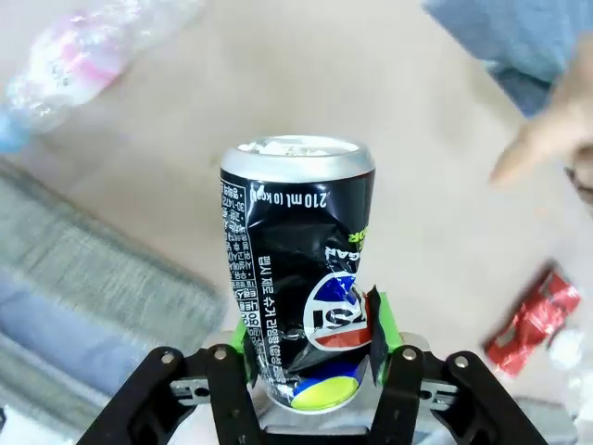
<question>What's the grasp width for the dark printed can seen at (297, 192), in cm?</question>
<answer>4 centimetres</answer>
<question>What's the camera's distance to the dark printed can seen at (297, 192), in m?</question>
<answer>0.10 metres</answer>
